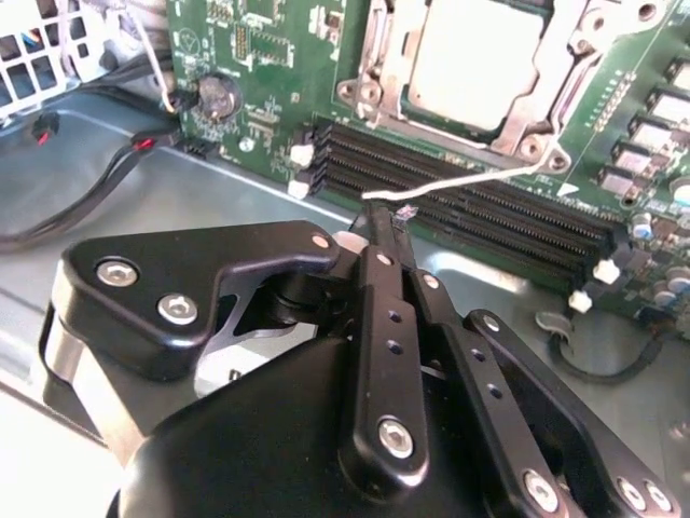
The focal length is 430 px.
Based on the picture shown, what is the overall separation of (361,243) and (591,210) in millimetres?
110

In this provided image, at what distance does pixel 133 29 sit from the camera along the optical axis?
9.23 inches

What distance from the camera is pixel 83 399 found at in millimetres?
73

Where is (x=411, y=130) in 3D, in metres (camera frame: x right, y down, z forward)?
(0.030, -0.056, 0.188)

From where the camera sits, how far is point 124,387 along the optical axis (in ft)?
0.219

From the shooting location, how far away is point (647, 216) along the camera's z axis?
17.1cm

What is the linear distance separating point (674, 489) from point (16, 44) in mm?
338

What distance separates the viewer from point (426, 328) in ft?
0.345

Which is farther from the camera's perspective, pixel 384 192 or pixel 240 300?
pixel 384 192

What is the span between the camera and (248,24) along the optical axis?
0.188m

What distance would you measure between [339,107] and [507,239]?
0.328 ft

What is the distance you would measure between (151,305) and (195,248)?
21 mm

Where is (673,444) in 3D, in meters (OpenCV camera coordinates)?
(0.128, 0.073, 0.163)

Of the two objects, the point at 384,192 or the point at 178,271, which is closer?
the point at 178,271

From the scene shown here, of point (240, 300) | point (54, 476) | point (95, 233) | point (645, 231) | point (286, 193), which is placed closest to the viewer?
point (240, 300)

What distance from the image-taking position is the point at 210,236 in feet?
0.311

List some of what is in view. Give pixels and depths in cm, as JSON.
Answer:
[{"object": "cover", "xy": [539, 108], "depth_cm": 15.7}, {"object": "thin locking lever", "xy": [453, 181], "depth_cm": 19.4}]

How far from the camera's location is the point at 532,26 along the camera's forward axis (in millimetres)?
142
